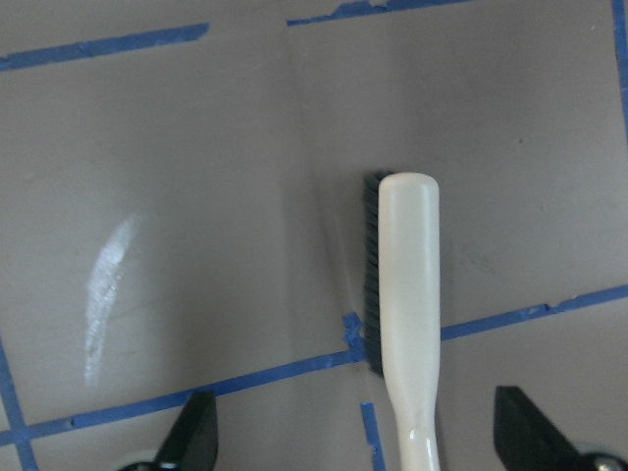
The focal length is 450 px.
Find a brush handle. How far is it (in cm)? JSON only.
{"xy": [408, 255], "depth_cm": 28.3}
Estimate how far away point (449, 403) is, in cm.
34.7
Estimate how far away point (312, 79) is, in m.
0.315
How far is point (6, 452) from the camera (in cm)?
30.8
